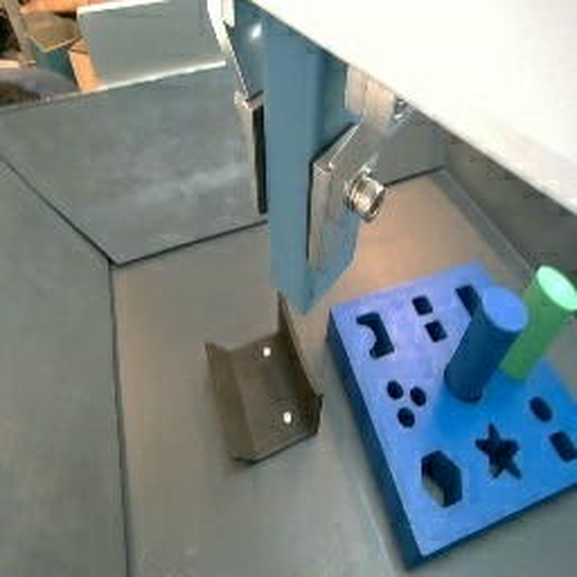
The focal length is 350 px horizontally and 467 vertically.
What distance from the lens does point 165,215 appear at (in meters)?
0.575

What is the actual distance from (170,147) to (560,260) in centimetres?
62.2

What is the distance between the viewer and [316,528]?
373 millimetres

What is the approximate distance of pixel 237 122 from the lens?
59.7 centimetres

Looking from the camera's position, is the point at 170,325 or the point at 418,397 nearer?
the point at 418,397

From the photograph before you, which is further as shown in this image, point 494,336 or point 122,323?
point 122,323

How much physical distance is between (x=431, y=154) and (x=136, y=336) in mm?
594

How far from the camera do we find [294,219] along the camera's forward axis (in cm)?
13.4

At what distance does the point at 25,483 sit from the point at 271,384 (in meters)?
0.261

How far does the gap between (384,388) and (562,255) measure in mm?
351

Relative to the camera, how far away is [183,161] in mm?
579

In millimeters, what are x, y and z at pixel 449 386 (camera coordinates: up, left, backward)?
(-84, -192, -399)

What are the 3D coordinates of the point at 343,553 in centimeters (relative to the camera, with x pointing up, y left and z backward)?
(-20.6, -6.4, -36.2)

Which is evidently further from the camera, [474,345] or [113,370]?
[113,370]

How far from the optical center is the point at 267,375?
0.458m

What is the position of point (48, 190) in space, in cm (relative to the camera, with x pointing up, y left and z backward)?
(11.2, 35.5, -53.0)

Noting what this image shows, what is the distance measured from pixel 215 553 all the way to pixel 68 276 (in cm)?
33.8

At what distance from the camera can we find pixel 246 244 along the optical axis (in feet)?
1.934

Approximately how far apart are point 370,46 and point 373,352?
1.446ft

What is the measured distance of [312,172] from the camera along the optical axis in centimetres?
11.7

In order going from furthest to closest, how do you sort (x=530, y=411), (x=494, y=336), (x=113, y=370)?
(x=113, y=370)
(x=530, y=411)
(x=494, y=336)

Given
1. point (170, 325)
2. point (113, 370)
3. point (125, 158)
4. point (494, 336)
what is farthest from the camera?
point (125, 158)

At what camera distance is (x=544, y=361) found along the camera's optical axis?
1.377ft
